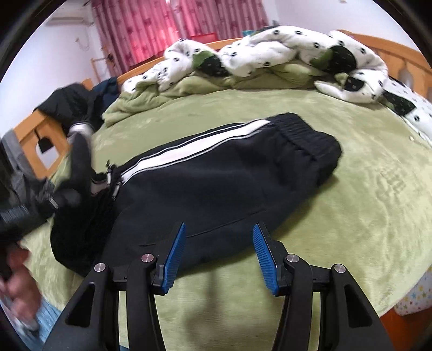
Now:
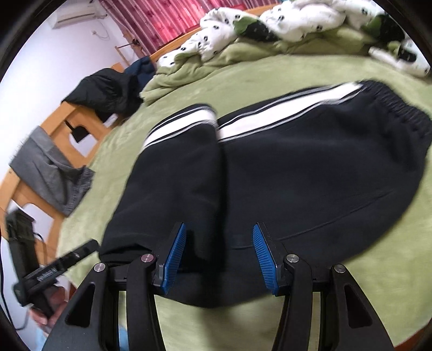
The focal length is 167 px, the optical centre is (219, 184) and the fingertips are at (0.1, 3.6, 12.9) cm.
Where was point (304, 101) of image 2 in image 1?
[218, 137]
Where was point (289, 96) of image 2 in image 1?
[209, 133]
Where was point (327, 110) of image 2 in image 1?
[233, 144]
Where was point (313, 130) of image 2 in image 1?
[218, 162]
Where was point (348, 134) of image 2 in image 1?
[245, 165]
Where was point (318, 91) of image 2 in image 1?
[233, 127]
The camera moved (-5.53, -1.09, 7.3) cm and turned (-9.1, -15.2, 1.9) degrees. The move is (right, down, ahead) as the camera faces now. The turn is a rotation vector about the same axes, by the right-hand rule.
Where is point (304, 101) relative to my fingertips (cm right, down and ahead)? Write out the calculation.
Same point in image 1: (218, 137)
Lens distortion: too large to triangulate
Depth ≈ 20.4 cm
Right of the camera ≈ 12.8 cm
Down from the camera ≈ -12.5 cm
Offset = (right, down, depth) − fingertips = (12.8, -12.5, 20.4) − (0.1, 3.6, 12.9) = (12.7, -16.1, 7.5) cm
Between the fingers? no
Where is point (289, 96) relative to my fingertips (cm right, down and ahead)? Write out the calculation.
Same point in image 1: (209, 133)
Lens distortion: too large to triangulate
Depth ≈ 22.5 cm
Right of the camera ≈ 11.4 cm
Down from the camera ≈ -14.1 cm
Offset = (right, down, depth) − fingertips = (11.4, -14.1, 22.5) − (0.1, 3.6, 12.9) = (11.3, -17.7, 9.6) cm
Between the fingers? no
